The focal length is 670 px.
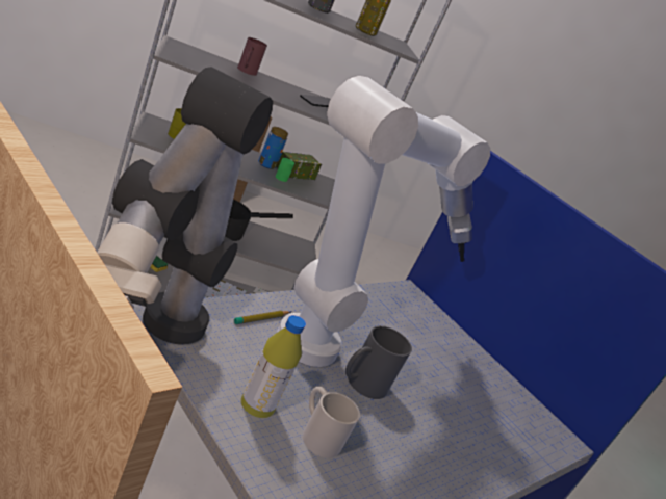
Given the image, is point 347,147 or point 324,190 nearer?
point 347,147

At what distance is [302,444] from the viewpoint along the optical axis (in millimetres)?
1081

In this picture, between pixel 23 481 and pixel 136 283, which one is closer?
pixel 23 481

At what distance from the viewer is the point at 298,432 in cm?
110.0

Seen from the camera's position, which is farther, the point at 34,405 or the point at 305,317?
the point at 305,317

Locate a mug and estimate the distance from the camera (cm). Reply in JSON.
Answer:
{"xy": [378, 362], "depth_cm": 122.0}

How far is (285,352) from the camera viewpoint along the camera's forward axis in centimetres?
103.8

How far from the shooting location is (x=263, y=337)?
50.61 inches

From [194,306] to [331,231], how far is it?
274 millimetres

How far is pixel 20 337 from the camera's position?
0.551m

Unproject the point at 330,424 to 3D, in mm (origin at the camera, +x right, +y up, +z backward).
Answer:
(-4, -275, -1046)

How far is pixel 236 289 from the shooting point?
8.817ft

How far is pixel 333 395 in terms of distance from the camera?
109.8 centimetres

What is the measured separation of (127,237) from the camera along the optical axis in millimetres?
920

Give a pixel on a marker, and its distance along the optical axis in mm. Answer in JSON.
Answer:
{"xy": [260, 316], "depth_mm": 1318}

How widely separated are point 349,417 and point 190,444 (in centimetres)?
102.8

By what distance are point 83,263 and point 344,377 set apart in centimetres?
86.6

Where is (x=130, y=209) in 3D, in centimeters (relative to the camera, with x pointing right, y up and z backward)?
(-28.9, 5.7, -95.0)

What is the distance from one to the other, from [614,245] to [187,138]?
0.904 meters

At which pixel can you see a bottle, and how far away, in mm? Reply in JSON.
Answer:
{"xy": [274, 369], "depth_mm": 1048}
